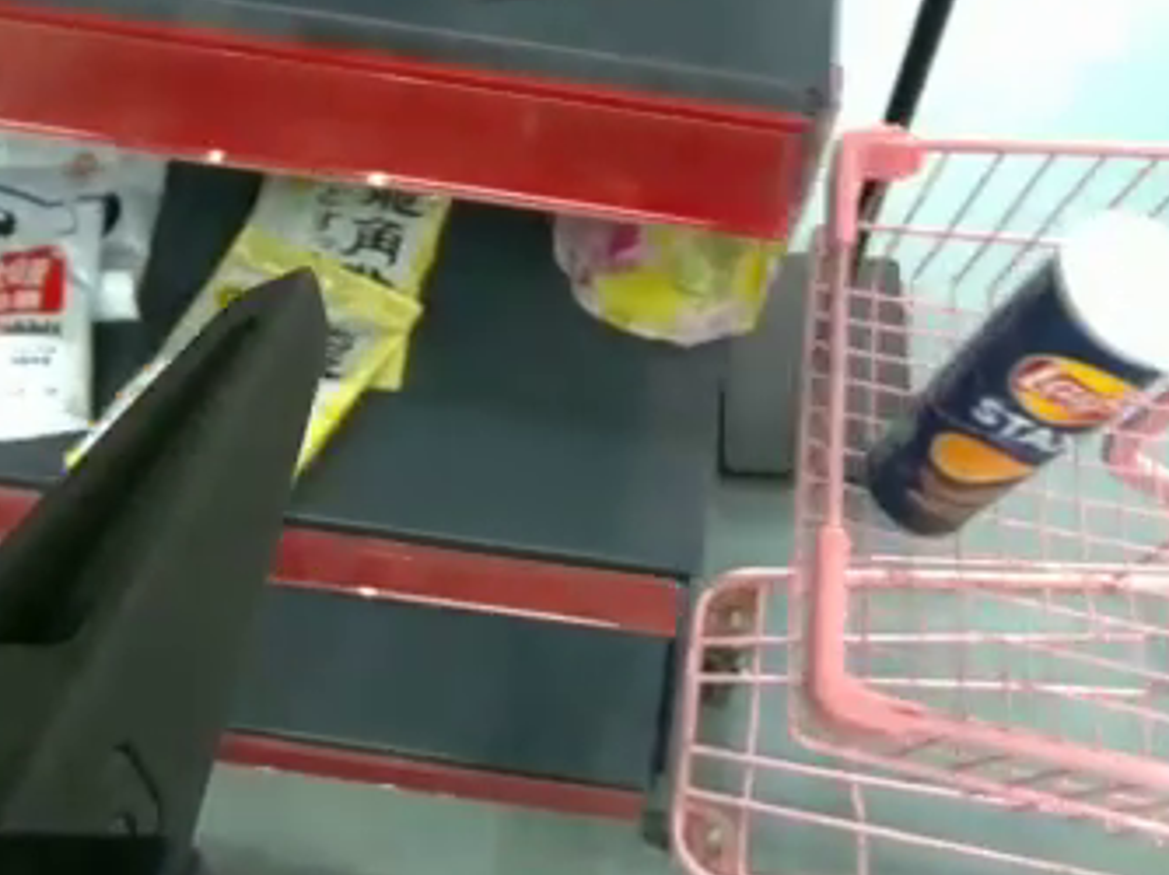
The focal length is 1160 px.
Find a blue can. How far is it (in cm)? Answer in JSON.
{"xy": [1100, 320], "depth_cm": 43.8}
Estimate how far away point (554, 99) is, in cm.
32.0
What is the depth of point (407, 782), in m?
1.01
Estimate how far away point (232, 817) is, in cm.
105.1
